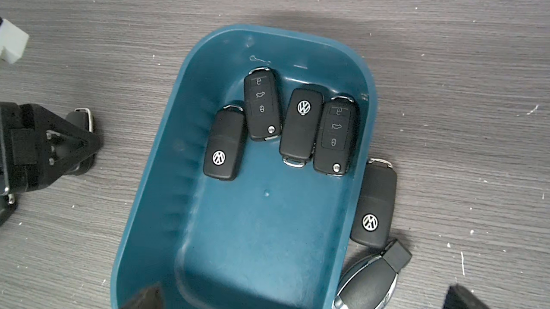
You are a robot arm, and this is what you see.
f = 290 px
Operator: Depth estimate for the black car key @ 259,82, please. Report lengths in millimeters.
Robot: 272 millimeters
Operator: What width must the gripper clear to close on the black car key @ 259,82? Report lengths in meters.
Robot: 0.032 meters
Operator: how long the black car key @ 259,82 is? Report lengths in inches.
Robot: 2.5 inches
